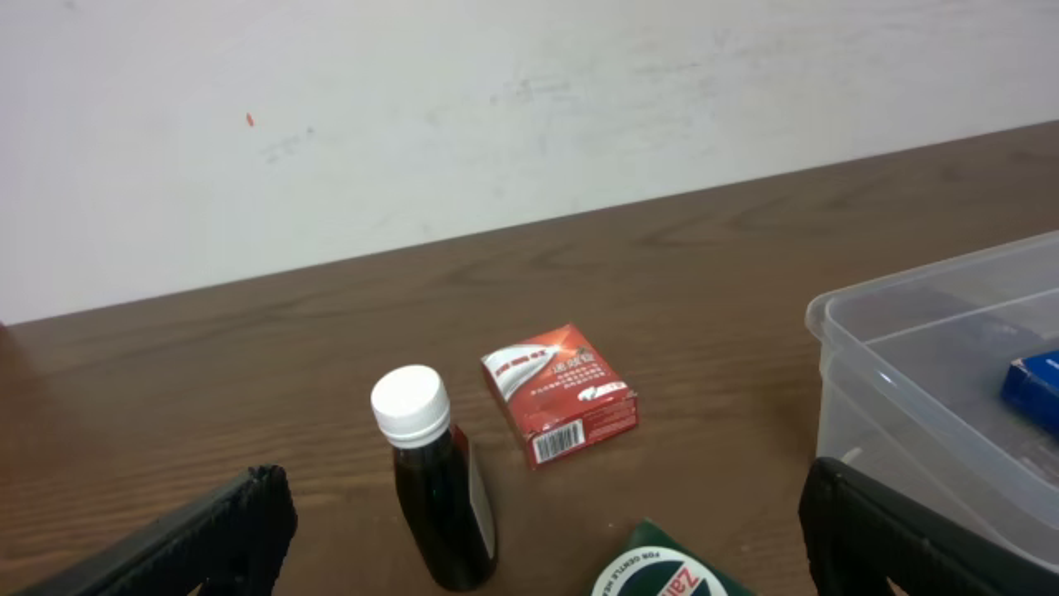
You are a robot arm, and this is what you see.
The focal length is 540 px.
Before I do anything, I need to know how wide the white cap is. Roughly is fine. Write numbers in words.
three centimetres
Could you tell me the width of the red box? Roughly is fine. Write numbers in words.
seven centimetres
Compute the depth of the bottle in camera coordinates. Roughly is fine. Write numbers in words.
twenty-three centimetres
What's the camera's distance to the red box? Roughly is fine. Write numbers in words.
thirty-one centimetres
